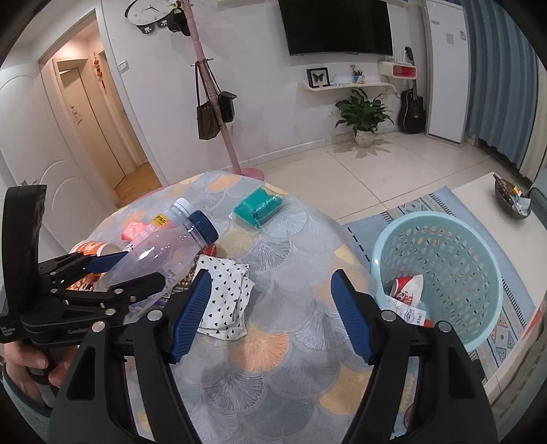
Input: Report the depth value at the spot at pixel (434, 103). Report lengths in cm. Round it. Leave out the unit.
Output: 142
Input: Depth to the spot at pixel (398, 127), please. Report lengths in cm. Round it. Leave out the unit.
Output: 184
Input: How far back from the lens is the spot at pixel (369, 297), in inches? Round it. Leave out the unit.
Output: 3
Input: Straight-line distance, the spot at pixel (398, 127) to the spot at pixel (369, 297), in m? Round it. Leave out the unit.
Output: 2.44
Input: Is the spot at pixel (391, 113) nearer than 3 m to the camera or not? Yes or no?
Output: Yes
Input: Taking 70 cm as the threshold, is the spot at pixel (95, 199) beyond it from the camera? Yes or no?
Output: Yes
